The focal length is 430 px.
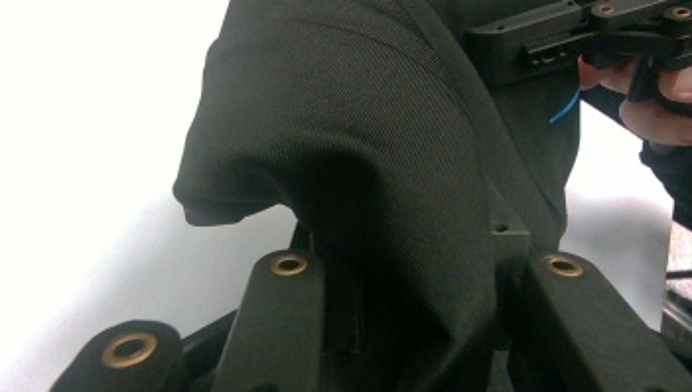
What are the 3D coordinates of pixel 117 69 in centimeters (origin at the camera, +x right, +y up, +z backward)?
(-15.7, 8.7, -29.6)

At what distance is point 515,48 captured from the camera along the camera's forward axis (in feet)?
0.492

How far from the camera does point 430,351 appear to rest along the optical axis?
74 mm

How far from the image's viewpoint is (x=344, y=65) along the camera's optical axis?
0.077 metres

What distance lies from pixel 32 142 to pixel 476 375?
0.267 meters

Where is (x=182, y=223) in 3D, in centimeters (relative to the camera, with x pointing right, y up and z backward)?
(-8.9, -1.5, -23.6)

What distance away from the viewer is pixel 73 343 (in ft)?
0.618

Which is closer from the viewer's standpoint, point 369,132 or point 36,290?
point 369,132

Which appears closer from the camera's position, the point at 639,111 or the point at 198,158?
the point at 198,158

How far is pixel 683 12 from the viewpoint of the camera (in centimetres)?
13.9

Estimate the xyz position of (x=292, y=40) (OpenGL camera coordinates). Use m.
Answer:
(-0.010, 0.029, -0.080)

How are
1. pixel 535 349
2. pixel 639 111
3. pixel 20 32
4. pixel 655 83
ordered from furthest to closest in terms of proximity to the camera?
pixel 20 32 > pixel 639 111 > pixel 655 83 > pixel 535 349

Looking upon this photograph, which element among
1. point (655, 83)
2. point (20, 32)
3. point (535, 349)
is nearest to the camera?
point (535, 349)

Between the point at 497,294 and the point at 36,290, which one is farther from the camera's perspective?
the point at 36,290

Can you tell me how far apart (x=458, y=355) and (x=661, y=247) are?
0.366 meters

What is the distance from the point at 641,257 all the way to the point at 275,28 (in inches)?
14.18

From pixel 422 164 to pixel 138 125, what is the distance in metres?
0.245

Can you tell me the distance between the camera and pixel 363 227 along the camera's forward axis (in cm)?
7.5

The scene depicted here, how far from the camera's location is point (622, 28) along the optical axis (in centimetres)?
14.8

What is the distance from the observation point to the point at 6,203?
21.8 centimetres

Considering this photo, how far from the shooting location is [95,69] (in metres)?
0.290

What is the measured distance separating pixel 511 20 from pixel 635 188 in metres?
0.319

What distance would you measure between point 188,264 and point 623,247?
0.320 m
